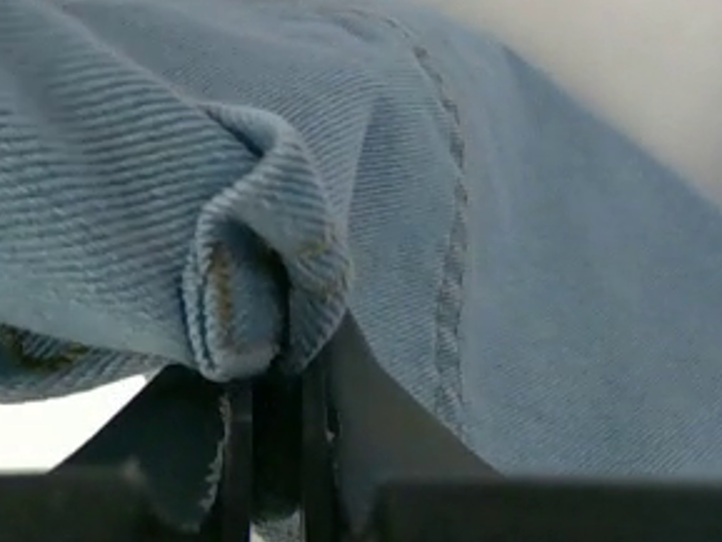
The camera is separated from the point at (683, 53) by 35.0 centimeters.
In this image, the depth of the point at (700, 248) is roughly 30.9 centimeters.
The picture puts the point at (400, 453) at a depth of 8.5 centimeters.
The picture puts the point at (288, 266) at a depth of 10.9 centimeters.
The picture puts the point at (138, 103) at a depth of 11.1 centimeters.
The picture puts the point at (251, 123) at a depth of 11.3 centimeters.
